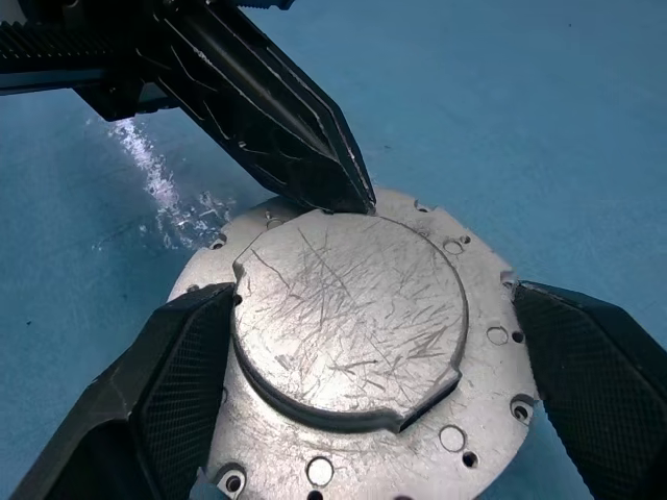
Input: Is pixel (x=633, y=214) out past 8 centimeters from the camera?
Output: Yes.
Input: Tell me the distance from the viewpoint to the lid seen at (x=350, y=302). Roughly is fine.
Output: Around 10 centimeters.
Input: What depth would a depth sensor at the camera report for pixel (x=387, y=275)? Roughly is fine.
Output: Close to 10 centimeters.
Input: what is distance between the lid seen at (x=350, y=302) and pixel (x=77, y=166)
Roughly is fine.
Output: The distance is about 21 centimeters.
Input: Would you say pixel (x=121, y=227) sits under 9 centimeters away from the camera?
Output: No.
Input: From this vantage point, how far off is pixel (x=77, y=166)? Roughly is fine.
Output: Its depth is about 23 centimeters.
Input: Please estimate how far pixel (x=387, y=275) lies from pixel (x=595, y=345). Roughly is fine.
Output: I'd say 4 centimeters.
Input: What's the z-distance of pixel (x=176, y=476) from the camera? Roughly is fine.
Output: Somewhere near 7 centimeters.
